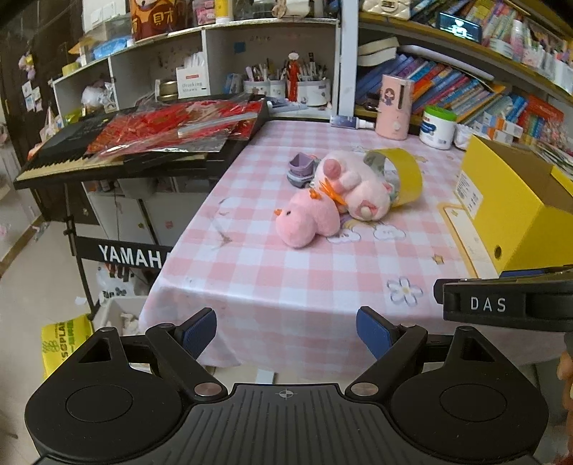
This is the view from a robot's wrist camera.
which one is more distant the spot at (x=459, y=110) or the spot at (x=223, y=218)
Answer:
The spot at (x=459, y=110).
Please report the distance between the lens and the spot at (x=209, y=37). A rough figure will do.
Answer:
Approx. 60 cm.
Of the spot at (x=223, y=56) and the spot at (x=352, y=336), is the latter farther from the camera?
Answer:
No.
